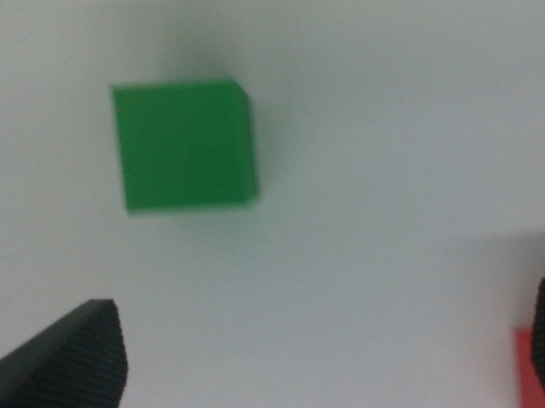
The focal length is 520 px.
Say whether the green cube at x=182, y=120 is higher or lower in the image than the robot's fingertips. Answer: higher
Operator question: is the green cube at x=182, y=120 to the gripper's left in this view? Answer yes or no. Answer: yes
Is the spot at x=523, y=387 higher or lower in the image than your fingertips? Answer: lower
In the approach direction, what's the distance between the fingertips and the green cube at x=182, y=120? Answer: 3.9 inches
